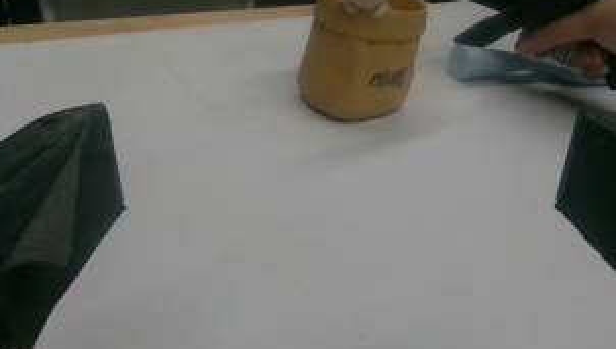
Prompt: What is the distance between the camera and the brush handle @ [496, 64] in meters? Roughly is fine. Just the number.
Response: 0.41

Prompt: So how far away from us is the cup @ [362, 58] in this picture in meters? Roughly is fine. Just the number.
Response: 0.28

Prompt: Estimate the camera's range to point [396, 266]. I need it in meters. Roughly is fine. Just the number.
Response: 0.20

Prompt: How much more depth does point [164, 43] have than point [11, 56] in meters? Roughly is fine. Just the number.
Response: 0.06

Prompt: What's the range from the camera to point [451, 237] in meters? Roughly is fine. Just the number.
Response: 0.22

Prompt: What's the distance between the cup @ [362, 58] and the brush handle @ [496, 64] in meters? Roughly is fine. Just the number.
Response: 0.19

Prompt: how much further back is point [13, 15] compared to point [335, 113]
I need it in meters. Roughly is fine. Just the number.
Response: 1.11

